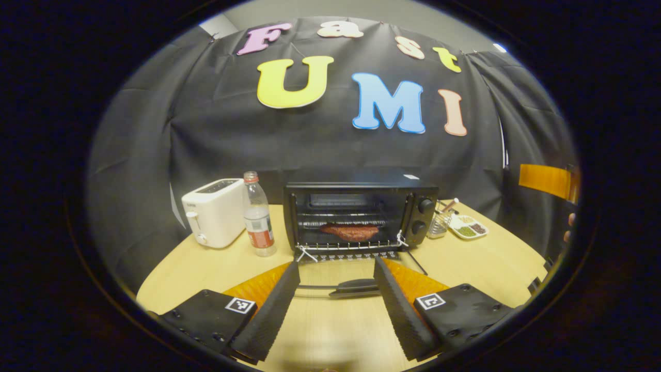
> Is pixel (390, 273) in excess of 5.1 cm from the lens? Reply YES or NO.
YES
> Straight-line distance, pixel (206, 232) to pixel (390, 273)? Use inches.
around 18.4 in
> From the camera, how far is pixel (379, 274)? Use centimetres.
around 12.9 cm
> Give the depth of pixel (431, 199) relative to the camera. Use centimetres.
around 34.0 cm
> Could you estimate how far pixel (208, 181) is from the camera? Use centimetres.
around 64.8 cm
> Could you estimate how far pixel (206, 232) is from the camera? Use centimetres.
around 35.0 cm
